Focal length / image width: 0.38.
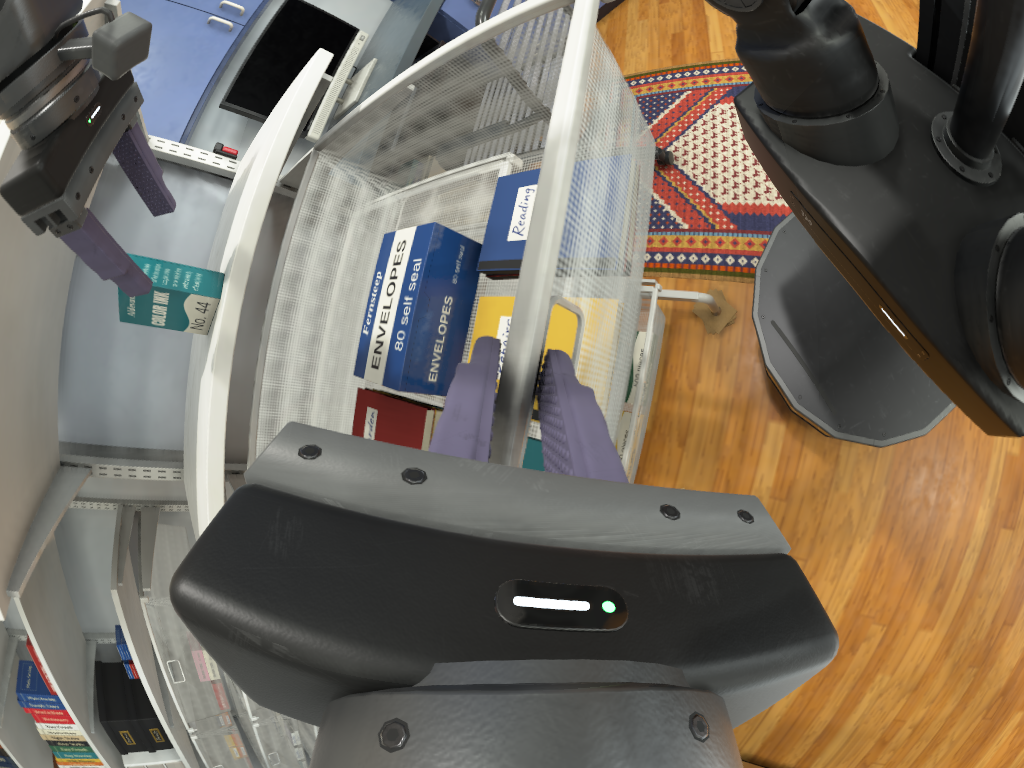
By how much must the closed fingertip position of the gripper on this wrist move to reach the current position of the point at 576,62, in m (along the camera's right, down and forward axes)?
(0.031, -0.161, -0.030)

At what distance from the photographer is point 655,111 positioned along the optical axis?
1175 millimetres

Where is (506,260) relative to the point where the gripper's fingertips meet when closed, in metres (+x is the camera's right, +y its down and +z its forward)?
(-0.009, -0.109, 0.174)

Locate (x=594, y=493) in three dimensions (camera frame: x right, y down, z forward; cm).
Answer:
(1.6, 2.1, 7.3)

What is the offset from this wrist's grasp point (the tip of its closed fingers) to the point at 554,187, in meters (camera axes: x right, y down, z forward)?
(0.015, -0.079, -0.028)

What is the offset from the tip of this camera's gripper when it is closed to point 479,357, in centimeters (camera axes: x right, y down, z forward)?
(-1.6, -0.2, -3.2)

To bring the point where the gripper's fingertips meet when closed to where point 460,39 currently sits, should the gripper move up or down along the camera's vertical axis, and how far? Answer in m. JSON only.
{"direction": "up", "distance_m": 0.275}

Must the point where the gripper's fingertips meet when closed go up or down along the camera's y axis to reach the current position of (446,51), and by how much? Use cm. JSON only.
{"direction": "up", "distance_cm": 27.2}

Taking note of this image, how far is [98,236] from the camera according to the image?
0.432 feet

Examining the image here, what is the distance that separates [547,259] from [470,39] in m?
0.237

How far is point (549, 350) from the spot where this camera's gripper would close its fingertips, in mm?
17

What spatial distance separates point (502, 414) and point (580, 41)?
206 mm

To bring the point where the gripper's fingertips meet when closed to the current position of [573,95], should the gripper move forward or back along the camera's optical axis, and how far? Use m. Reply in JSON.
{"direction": "back", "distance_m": 0.029}

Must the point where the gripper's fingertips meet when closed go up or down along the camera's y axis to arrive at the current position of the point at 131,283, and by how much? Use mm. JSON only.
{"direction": "up", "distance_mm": 65}

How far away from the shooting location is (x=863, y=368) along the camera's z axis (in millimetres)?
580

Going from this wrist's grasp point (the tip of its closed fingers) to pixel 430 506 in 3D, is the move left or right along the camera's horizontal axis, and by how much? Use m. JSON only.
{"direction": "left", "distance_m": 0.017}

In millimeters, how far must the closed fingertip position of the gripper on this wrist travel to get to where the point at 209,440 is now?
299

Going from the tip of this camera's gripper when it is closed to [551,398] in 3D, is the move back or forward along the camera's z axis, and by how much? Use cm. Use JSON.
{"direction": "back", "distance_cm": 3.9}

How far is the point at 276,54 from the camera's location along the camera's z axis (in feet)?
2.623
